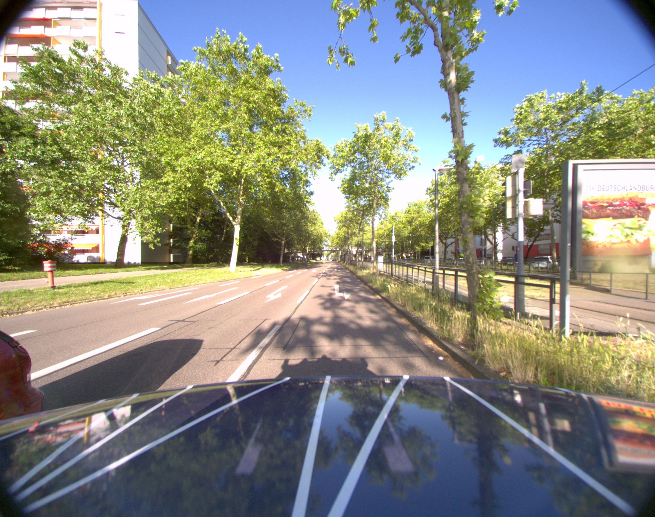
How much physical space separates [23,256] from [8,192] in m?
3.85

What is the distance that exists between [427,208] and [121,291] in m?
49.4

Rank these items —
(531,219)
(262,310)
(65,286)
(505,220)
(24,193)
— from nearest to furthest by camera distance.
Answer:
(531,219)
(505,220)
(262,310)
(65,286)
(24,193)

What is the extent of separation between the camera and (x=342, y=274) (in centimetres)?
2309

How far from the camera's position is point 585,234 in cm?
315

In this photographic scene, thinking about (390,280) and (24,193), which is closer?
(390,280)

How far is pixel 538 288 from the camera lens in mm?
3745

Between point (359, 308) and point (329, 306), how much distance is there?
110 cm

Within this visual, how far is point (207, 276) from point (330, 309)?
14.7 metres

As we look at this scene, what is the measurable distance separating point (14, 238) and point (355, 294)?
20.5 meters

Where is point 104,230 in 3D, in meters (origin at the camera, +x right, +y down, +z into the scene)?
(-33.46, -4.54, 34.40)

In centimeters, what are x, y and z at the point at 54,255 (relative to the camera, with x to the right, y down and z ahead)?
(-1986, -40, 1667)

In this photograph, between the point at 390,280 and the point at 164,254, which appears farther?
the point at 164,254

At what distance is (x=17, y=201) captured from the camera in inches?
552

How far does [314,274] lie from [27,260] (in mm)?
20314

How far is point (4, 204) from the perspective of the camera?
537 inches

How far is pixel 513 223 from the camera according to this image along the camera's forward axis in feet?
18.6

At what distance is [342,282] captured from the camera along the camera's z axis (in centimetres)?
1599

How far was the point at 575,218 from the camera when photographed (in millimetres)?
3159

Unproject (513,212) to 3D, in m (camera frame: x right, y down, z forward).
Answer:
(4.55, -1.21, 5.67)

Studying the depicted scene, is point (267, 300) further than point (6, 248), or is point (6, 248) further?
point (6, 248)

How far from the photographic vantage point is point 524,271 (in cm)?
546

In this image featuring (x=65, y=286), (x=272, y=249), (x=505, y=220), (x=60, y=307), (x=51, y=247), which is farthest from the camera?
(x=272, y=249)
